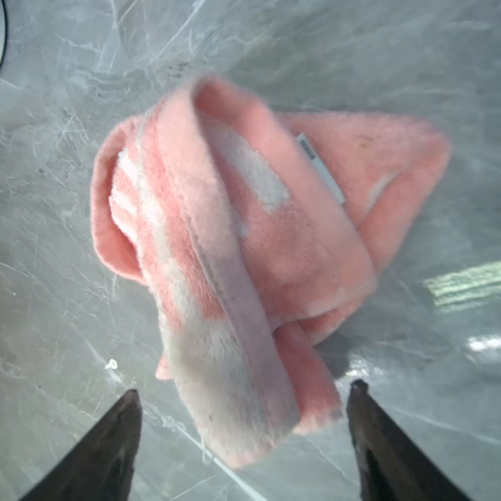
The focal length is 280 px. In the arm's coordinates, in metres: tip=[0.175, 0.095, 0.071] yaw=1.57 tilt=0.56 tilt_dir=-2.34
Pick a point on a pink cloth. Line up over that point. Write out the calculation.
Pink cloth: at (221, 221)
Spot straight below the gripper: (261, 383)
Gap right in the image ≈ -0.011 m
Gap up in the image ≈ 0.057 m
Image right, in the arm's axes = (cos(yaw), sin(yaw)) = (cos(1.57), sin(1.57)) = (0.001, 1.000)
Image up, in the arm's axes = (-sin(yaw), cos(yaw)) = (-1.000, 0.001)
Move = gap right × image right + gap up × image up = -0.011 × (0.001, 1.000) + 0.057 × (-1.000, 0.001) = (-0.057, -0.011) m
Goal = tip + move = (0.175, 0.095) + (-0.057, -0.011) = (0.118, 0.084) m
Distance to move = √((-0.057)² + (-0.011)²) = 0.058 m
Lined up already (within 0.02 m)? 0.058 ≥ 0.02, so no
